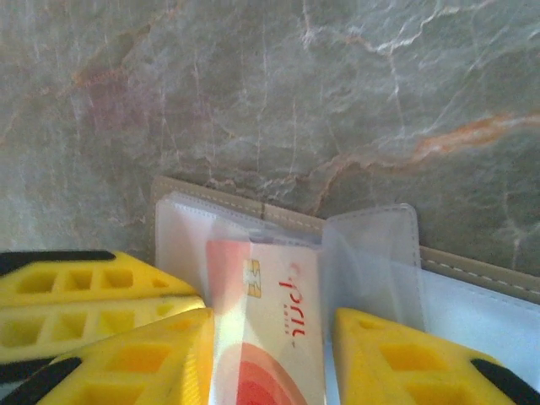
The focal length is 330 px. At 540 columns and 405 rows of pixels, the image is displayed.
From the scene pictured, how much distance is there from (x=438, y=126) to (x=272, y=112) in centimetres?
5.2

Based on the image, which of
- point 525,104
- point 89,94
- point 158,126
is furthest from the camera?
point 89,94

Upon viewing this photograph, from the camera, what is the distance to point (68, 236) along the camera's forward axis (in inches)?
7.92

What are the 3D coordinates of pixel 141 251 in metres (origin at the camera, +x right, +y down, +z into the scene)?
(-0.064, 0.025, 0.158)

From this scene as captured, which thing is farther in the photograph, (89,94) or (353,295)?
(89,94)

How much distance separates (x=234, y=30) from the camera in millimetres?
119

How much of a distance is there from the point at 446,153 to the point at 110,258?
116 mm

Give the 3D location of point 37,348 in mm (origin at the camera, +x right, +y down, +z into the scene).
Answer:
(-63, 39, 87)

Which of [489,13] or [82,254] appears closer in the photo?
[489,13]

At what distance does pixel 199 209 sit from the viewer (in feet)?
0.406

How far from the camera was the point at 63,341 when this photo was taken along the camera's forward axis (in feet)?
0.301

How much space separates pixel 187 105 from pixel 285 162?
5.4 centimetres

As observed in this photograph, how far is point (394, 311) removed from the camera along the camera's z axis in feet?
0.275

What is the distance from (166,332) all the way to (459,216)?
0.075 meters

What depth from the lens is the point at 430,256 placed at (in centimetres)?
8.5

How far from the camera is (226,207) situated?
0.125 m

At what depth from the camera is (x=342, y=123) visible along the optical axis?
0.319 feet
